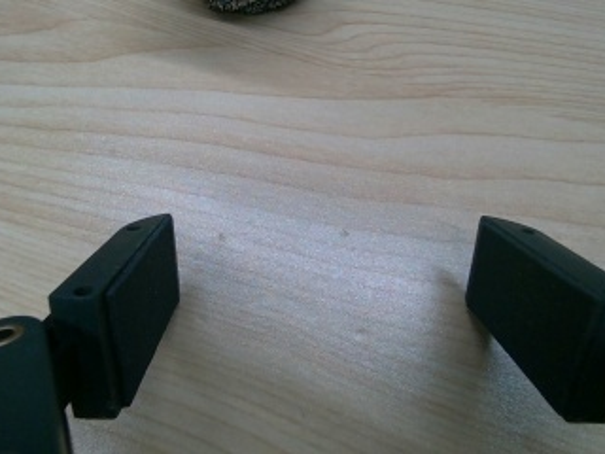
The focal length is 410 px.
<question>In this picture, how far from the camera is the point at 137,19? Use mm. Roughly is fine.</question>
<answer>151 millimetres</answer>
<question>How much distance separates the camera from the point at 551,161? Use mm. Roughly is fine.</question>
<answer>126 millimetres</answer>
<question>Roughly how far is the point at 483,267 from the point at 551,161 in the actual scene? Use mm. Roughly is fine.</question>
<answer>61 millimetres</answer>
